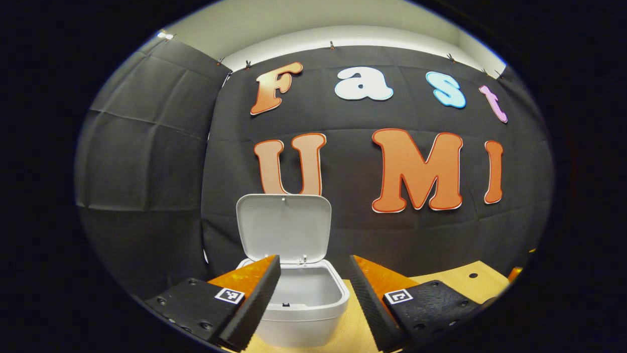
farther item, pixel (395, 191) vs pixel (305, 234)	pixel (395, 191)
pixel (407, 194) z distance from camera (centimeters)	49.8
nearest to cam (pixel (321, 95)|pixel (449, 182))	pixel (449, 182)
